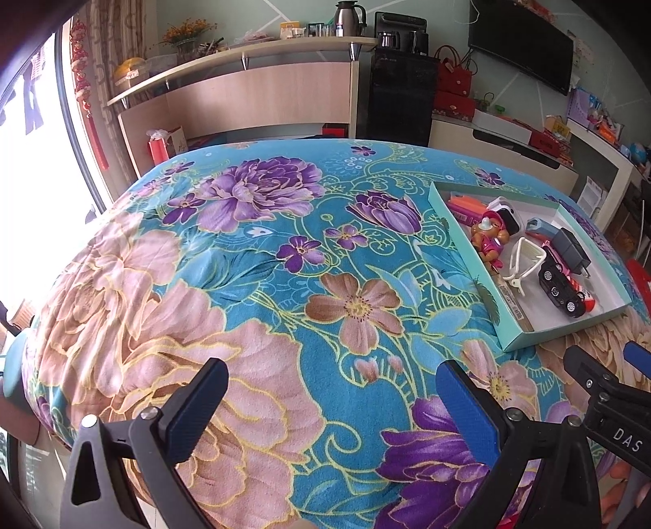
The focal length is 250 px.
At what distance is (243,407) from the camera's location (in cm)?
14.5

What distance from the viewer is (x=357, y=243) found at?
0.247 meters

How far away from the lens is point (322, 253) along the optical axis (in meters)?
0.235

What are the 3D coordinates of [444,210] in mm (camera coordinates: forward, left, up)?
(258, -131, 88)

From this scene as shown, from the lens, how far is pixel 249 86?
3.450ft

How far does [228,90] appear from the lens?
41.62 inches

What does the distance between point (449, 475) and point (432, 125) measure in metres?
1.461

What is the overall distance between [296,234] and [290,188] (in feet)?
0.357

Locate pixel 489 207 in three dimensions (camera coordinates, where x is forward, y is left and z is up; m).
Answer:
(0.255, -0.198, 0.099)

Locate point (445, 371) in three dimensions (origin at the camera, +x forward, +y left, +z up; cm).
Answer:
(10.0, -5.2, -3.8)

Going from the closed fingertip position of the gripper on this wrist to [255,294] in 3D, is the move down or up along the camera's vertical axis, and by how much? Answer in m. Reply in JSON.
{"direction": "up", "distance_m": 0.029}

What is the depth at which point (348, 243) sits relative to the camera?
0.807 ft

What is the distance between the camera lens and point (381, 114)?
1.056 metres

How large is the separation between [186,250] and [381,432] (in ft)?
0.837

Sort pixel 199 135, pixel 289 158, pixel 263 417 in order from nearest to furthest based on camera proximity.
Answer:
1. pixel 263 417
2. pixel 289 158
3. pixel 199 135

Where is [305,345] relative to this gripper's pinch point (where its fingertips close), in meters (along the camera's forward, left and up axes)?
(0.045, 0.017, -0.007)

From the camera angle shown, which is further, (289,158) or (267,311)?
(289,158)

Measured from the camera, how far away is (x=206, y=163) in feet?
1.304

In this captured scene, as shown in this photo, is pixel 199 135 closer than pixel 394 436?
No

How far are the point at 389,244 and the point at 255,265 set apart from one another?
0.133 meters

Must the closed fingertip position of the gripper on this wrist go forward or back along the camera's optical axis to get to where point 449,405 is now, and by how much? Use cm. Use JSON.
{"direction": "back", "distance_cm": 3.9}

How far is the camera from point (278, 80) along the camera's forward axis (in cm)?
103.5

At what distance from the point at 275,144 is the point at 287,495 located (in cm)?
53.5

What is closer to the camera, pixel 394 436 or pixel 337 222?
pixel 394 436

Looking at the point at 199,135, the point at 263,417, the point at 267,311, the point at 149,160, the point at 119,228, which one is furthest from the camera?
the point at 199,135

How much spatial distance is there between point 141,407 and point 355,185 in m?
0.351

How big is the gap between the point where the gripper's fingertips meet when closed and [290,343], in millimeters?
54
